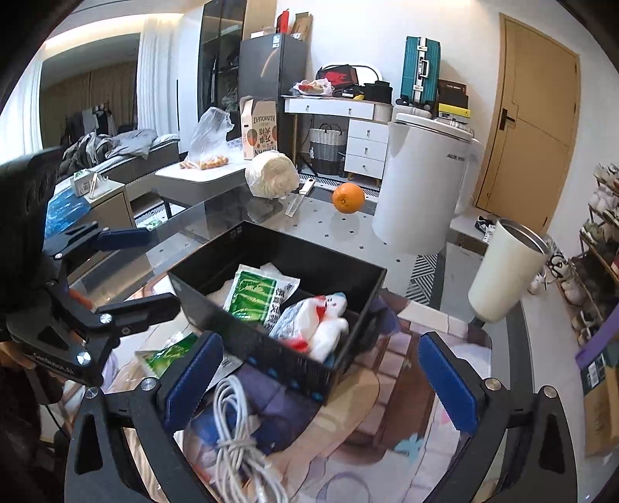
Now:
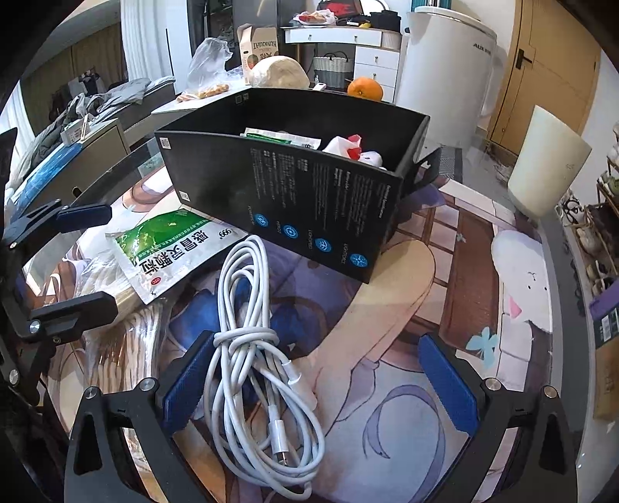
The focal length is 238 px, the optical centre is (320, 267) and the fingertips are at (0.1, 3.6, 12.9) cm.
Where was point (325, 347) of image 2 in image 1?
[293, 448]
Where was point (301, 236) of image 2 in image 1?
[279, 377]
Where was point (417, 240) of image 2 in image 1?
[368, 370]
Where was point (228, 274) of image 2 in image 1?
[219, 399]
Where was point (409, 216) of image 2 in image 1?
[365, 348]
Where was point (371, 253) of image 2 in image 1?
[324, 394]
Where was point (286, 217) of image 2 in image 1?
[269, 363]
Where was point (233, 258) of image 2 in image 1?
[221, 388]
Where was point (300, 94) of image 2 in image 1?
[285, 238]
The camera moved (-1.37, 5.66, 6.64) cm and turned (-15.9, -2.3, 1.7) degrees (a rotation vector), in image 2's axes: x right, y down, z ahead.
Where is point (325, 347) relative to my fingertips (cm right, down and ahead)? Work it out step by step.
Match in image 1: (293, 448)
Lens distortion: too large to triangulate
Depth ≈ 11.7 cm
Right of the camera ≈ 0.2 cm
Down from the camera ≈ 4.1 cm
Offset = (right, down, depth) − fingertips = (0.2, 4.1, 11.7) − (0.1, 3.6, 12.9) = (0.1, 0.5, -1.2) cm
Is that point where the fingertips would close? yes
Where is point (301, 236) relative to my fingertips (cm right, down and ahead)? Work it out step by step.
Match in image 1: (279, 377)
Lens distortion: too large to triangulate
Depth ≈ 13.5 cm
Right of the camera = (x − centre x) × depth / focal length = (301 − 320) × 13.5 / 238 = -1.1 cm
Down from the camera = (y − centre y) × depth / focal length = (236 − 267) × 13.5 / 238 = -1.8 cm
Offset = (right, down, depth) − fingertips = (-1.1, -1.8, 13.5) − (0.1, 3.6, 12.9) = (-1.2, -5.4, 0.6) cm
Is that point where the fingertips would close? no
